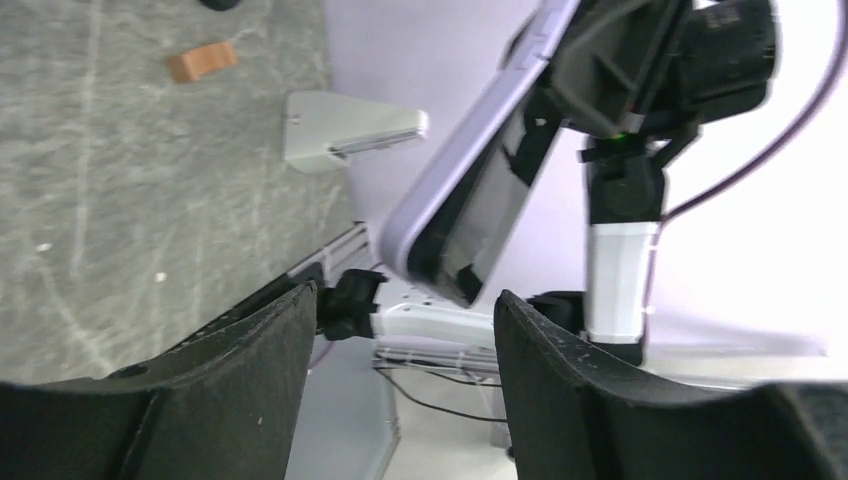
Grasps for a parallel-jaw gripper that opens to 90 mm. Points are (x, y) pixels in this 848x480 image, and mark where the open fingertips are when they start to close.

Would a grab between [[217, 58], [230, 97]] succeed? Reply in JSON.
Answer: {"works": false, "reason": "finger_hits_object"}

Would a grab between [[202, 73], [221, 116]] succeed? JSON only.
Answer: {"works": false, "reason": "finger_hits_object"}

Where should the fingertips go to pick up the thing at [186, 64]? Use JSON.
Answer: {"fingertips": [[187, 38], [205, 82]]}

